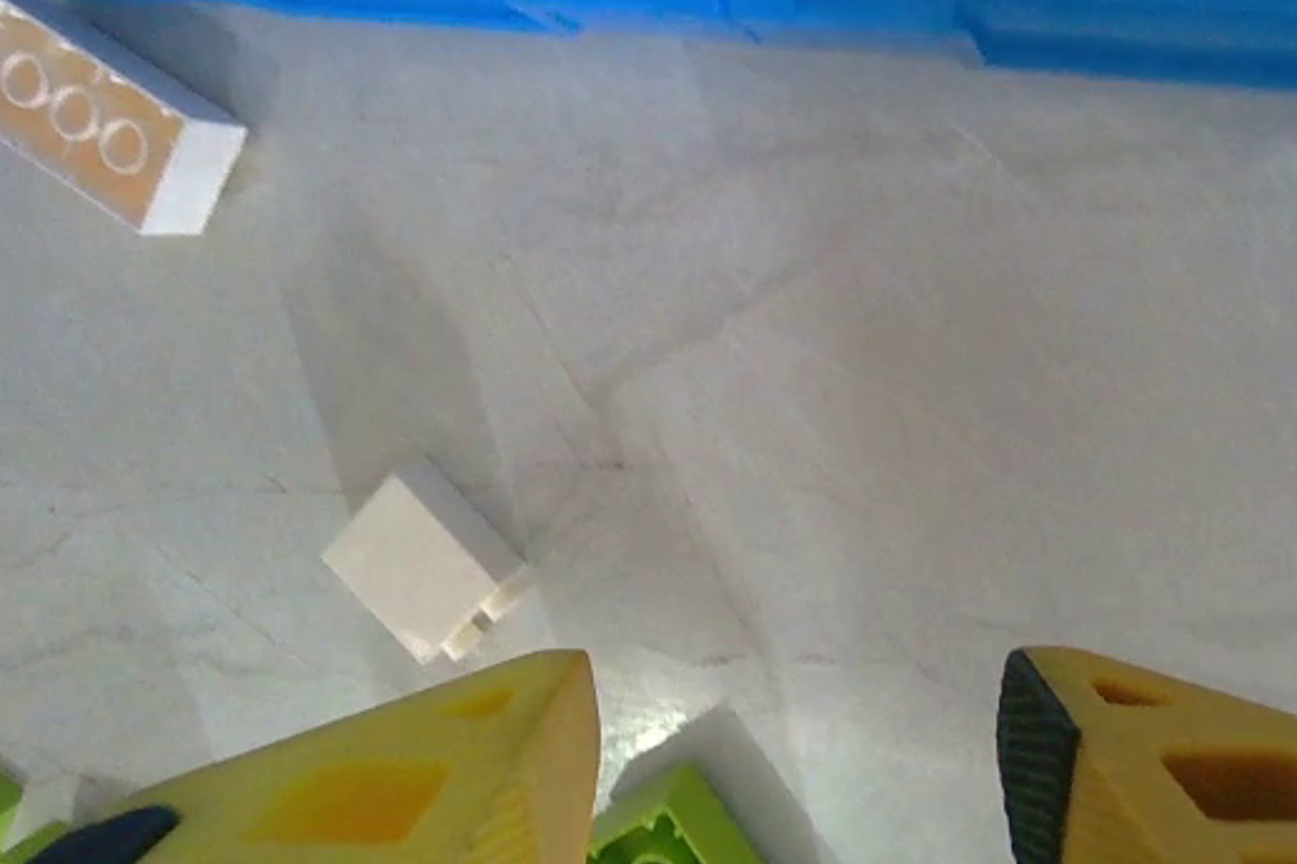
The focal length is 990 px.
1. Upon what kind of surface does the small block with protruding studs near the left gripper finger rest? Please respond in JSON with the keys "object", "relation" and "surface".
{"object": "small white block", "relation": "on", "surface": "light grey surface"}
2. How broad is the small white lego located at (426, 562), in mm? A rough figure will do. Answer in a sentence.
Width-wise, the small white lego located at (426, 562) comes in at 46 mm.
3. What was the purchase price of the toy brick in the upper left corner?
The purchase price of that brick cannot be determined from the photo.
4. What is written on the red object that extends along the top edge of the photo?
That object is blue, with no visible writing.
